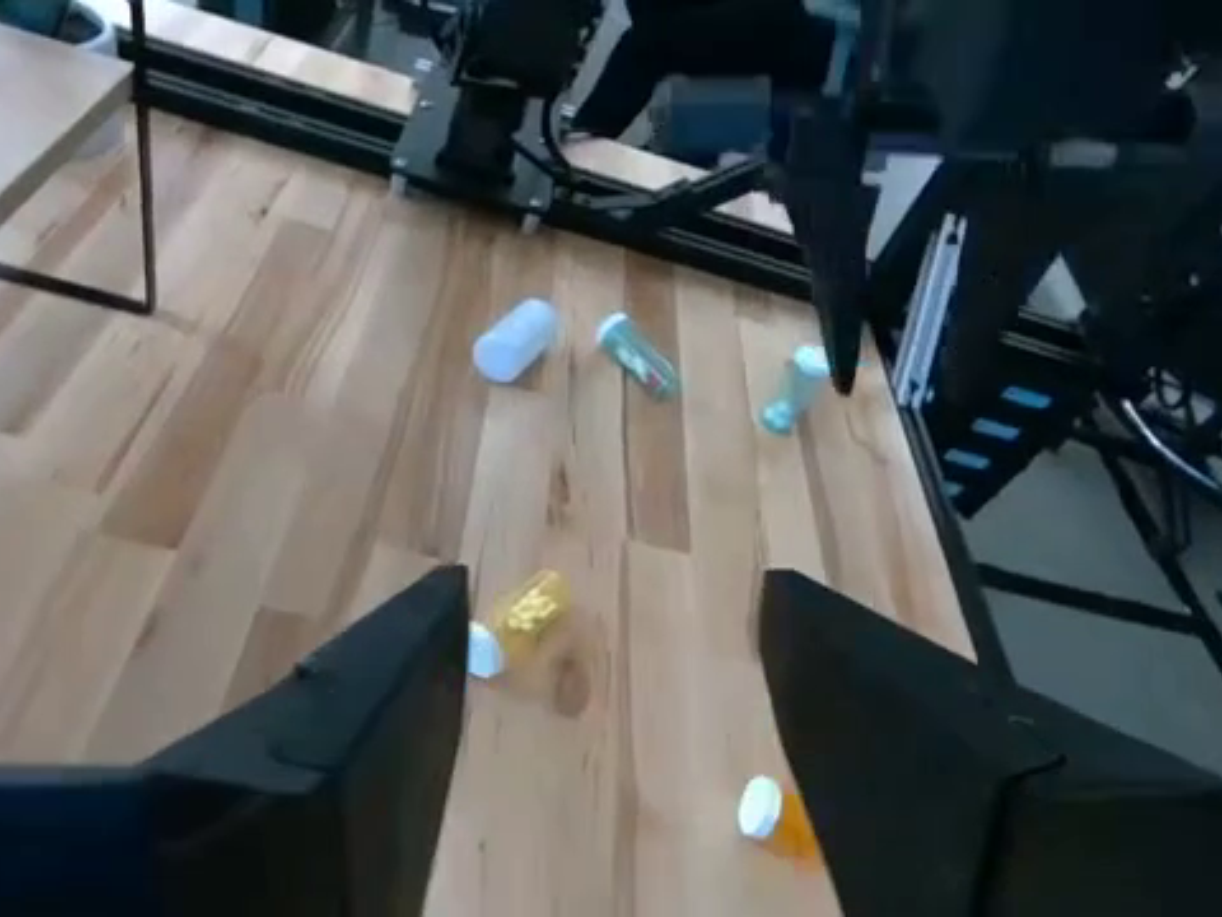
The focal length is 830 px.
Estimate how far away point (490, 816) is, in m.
0.345
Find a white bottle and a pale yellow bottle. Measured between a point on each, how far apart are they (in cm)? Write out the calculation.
White bottle: pixel (518, 340), depth ≈ 51.9 cm
Pale yellow bottle: pixel (530, 610), depth ≈ 41.3 cm
Offset across the image ≈ 15.1 cm
Depth offset = 51.9 − 41.3 = 10.6 cm
Total distance = √(offset across the image² + depth offset²) = √(15.1² + 10.6²) = 18.4 cm
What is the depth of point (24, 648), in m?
0.336
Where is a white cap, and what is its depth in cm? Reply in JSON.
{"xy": [762, 793], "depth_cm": 37.3}
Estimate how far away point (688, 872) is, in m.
0.352
